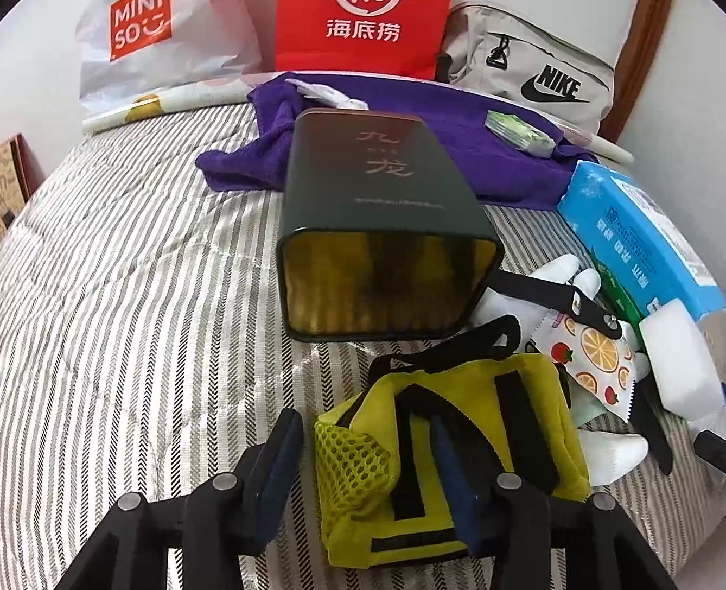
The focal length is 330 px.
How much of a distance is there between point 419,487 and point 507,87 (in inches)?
20.46

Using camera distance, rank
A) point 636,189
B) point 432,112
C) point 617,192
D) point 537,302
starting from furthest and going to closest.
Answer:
point 432,112 → point 636,189 → point 617,192 → point 537,302

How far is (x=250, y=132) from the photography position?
280 mm

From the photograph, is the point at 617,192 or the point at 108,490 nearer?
the point at 108,490

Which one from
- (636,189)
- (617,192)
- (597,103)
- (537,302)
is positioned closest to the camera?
(537,302)

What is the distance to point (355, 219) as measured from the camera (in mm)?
102

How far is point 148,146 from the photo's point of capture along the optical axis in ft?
0.86

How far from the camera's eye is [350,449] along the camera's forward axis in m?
0.09

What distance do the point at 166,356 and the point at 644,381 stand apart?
0.818 ft

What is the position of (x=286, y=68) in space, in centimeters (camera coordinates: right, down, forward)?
(-10.5, -31.7, 37.4)

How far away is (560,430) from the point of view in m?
0.10

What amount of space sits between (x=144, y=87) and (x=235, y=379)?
397 mm

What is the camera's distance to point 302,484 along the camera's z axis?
10.6 cm

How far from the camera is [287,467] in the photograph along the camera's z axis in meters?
0.09

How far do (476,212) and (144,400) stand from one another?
0.507 feet

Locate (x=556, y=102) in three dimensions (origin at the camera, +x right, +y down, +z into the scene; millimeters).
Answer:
(302, -317, 400)

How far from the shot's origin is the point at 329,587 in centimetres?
8.2

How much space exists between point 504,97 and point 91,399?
0.56 meters

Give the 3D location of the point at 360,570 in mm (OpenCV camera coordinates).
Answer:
(-1, 95, 87)

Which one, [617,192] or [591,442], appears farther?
[617,192]

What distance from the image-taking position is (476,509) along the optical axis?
0.204 feet

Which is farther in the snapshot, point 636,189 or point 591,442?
point 636,189
